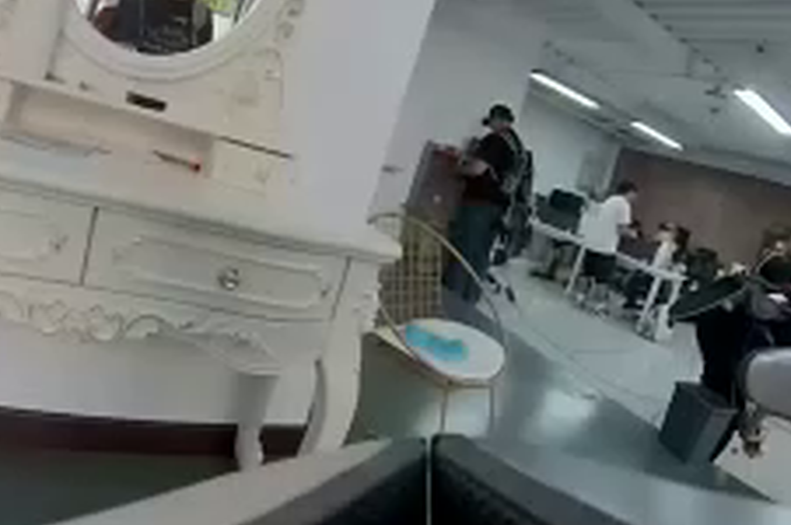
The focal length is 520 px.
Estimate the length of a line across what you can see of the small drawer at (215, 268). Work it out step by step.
Real size ≈ 36.8 cm
Edges: (93, 246), (334, 290)
Size in pixels = √((334 - 93)² + (290 - 246)²) = 245 px
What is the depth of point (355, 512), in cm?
8.3
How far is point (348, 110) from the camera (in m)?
1.24
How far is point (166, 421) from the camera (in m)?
1.16
